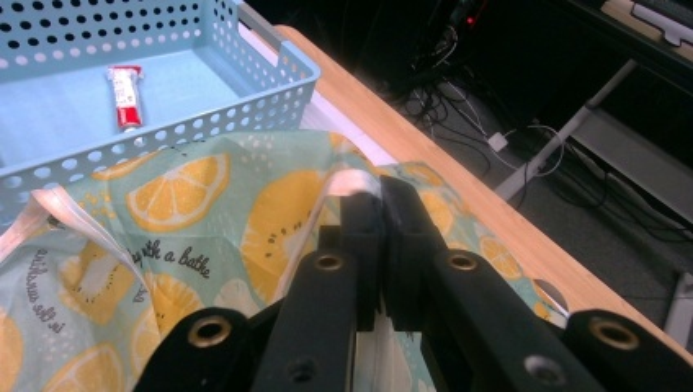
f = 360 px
Guess how far the spot at pixel (514, 129) is from the lens. Measure in m. Tell me briefly.
=> The spot at pixel (514, 129) sits about 1.67 m away.
How far away does the spot at pixel (208, 74) sit from the point where this was shot, in m? Tell me briefly.
=> I'd say 0.43 m.
Farther one, the spot at pixel (406, 126) or the spot at pixel (541, 200)? Tell me briefly.
=> My answer is the spot at pixel (541, 200).
